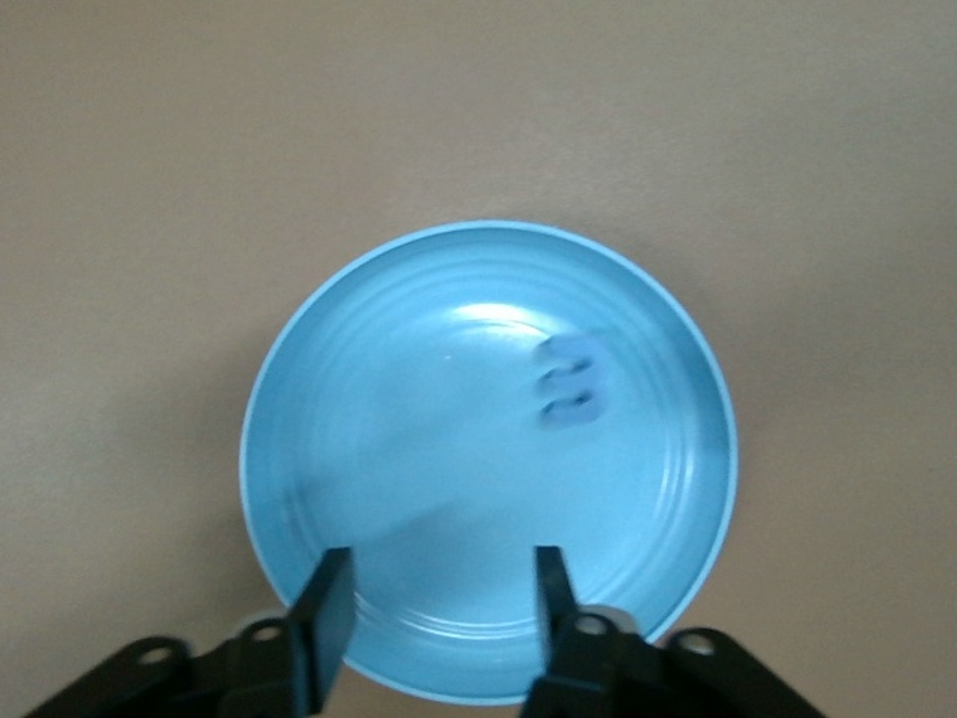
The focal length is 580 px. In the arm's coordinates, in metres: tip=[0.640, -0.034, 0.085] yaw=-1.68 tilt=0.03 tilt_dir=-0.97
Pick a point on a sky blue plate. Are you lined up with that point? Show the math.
Sky blue plate: at (404, 449)
Where the gripper would land: (450, 481)
Error right in the picture: about -0.019 m
Error up in the picture: about 0.014 m
Picture right, in the arm's axes = (cos(yaw), sin(yaw)) = (cos(-1.68), sin(-1.68)) = (-0.109, -0.994)
Picture up, in the arm's axes = (-sin(yaw), cos(yaw)) = (0.994, -0.109)
Move = error right * picture right + error up * picture up = -0.019 * (-0.109, -0.994) + 0.014 * (0.994, -0.109) = (0.016, 0.017) m
Goal = tip + move = (0.640, -0.034) + (0.016, 0.017) = (0.656, -0.017) m
Length of the move = sqrt(0.016^2 + 0.017^2) = 0.023 m
Lined up (within 0.02 m)? 0.023 >= 0.02, so no
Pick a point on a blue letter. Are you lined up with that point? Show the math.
Blue letter: at (570, 380)
Where the gripper would land: (450, 481)
Error right in the picture: about 0.051 m
Error up in the picture: about 0.043 m
Picture right, in the arm's axes = (cos(yaw), sin(yaw)) = (cos(-1.68), sin(-1.68)) = (-0.109, -0.994)
Picture up, in the arm's axes = (-sin(yaw), cos(yaw)) = (0.994, -0.109)
Move = error right * picture right + error up * picture up = 0.051 * (-0.109, -0.994) + 0.043 * (0.994, -0.109) = (0.037, -0.055) m
Goal = tip + move = (0.640, -0.034) + (0.037, -0.055) = (0.677, -0.089) m
Length of the move = sqrt(0.037^2 + (-0.055)^2) = 0.066 m
Lined up (within 0.02 m)? 0.066 >= 0.02, so no
